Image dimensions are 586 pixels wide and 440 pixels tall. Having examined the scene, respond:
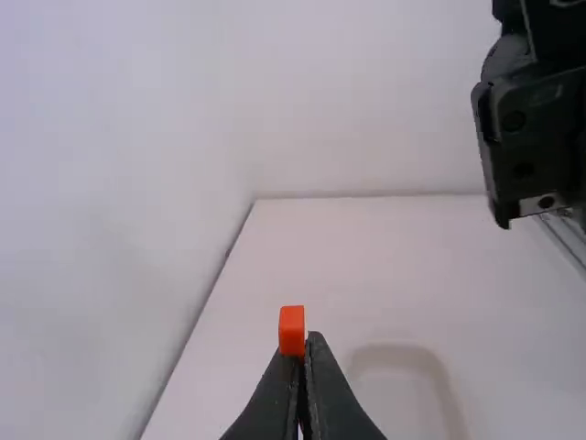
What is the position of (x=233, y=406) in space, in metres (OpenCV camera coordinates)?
(-0.091, 0.244, 0.474)

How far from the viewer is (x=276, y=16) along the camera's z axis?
764mm

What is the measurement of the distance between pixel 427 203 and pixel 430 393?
54.1 cm

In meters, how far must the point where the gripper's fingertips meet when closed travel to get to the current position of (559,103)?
0.113

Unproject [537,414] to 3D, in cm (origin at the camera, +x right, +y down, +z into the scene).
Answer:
(28.7, 23.2, 43.0)

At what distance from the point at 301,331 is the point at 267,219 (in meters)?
0.833

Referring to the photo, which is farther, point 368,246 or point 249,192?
point 249,192

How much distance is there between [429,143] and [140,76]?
65.3 centimetres

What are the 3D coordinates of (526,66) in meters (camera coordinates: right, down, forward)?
(0.084, -0.059, 0.133)

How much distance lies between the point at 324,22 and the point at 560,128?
75.5 centimetres

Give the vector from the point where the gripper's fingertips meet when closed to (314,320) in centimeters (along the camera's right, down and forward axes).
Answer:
(2.2, 12.6, 49.9)

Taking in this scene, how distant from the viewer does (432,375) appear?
470 mm

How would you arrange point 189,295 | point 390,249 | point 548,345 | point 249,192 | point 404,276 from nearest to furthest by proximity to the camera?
point 548,345, point 189,295, point 404,276, point 390,249, point 249,192

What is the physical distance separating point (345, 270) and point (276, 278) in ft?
0.447

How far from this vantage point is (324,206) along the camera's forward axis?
3.070 feet

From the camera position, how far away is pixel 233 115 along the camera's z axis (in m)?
0.872

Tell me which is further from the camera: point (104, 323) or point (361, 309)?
point (361, 309)

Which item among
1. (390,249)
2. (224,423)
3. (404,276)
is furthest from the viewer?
(390,249)

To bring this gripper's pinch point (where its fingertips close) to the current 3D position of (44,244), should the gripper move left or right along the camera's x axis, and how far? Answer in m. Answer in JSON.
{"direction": "left", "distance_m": 0.248}

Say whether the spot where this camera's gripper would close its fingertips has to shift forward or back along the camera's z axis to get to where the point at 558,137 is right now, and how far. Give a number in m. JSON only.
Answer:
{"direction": "forward", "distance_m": 0.027}

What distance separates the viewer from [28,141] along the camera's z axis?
1.093 ft

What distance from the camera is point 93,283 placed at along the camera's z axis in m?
0.402

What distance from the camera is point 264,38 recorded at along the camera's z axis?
79.1cm

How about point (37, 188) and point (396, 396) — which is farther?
point (396, 396)

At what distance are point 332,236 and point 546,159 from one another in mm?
674

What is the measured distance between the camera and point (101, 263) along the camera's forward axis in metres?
0.415

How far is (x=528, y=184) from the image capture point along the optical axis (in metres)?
0.142
